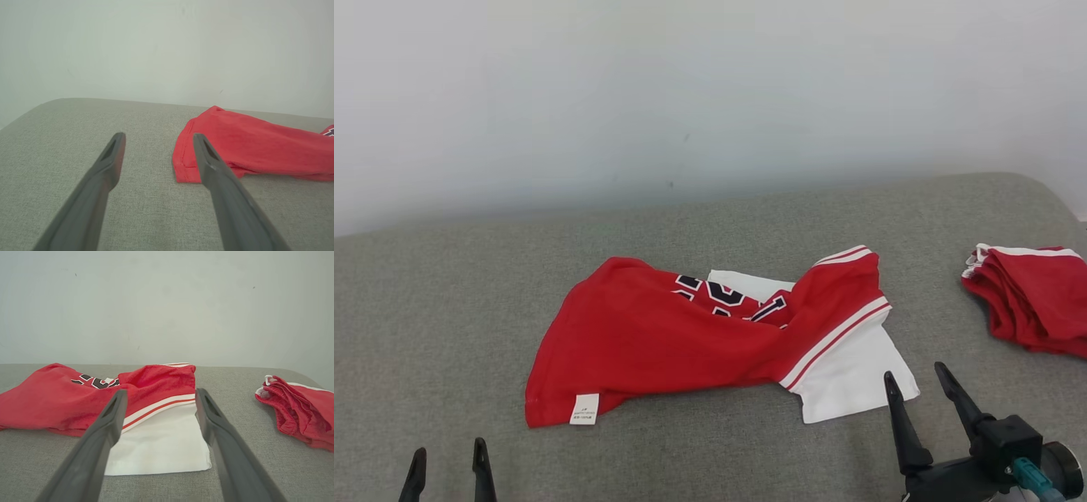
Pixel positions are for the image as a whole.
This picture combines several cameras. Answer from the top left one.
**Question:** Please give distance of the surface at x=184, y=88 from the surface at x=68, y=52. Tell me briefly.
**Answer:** Straight line: 0.433 m.

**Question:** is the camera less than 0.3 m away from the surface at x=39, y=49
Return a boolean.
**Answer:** false

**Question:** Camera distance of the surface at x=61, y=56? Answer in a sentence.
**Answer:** I'd say 0.573 m.

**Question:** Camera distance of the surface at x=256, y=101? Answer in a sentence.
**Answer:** It's 0.689 m away.

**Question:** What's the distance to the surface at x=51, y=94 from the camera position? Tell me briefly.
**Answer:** Close to 0.633 m.

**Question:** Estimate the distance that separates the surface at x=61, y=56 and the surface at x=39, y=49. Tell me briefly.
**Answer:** About 0.080 m, straight-line.

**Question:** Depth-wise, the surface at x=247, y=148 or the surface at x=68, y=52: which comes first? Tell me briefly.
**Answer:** Should be the surface at x=247, y=148.

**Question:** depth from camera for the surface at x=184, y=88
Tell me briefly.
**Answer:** 0.650 m from the camera.

